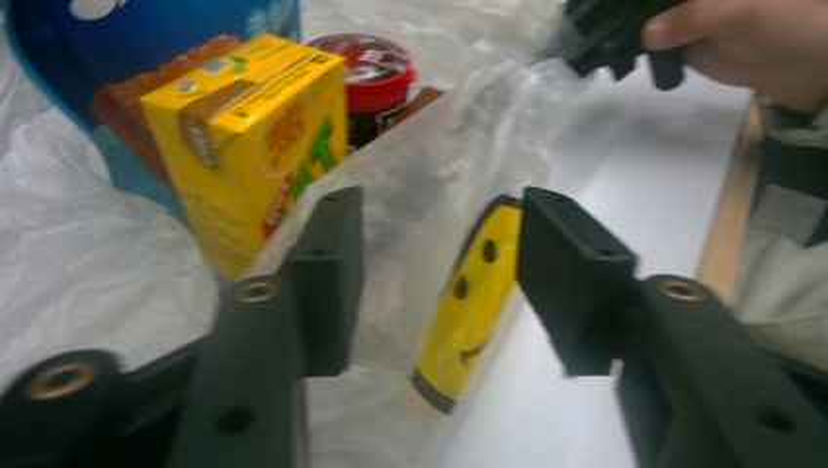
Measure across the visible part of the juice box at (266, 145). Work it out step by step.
Actual size ≈ 7.7 cm
Edge pixels: (176, 194), (347, 103)
Size in pixels = √((347 − 176)² + (194 − 103)²) = 194 px
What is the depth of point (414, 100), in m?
0.247
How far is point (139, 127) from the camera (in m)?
0.169
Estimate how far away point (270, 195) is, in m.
0.157
